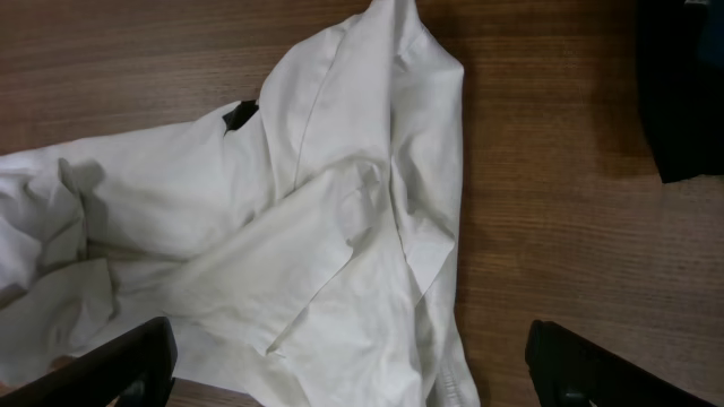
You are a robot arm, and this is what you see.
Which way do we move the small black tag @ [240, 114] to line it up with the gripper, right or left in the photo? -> Right.
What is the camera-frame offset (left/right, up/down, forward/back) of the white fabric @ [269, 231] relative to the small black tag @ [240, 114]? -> 20 mm right / 79 mm down / 0 mm forward.
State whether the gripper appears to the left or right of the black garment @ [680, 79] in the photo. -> Left.
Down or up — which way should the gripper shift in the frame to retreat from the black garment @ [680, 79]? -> Down.
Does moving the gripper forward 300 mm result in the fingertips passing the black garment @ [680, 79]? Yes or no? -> Yes.
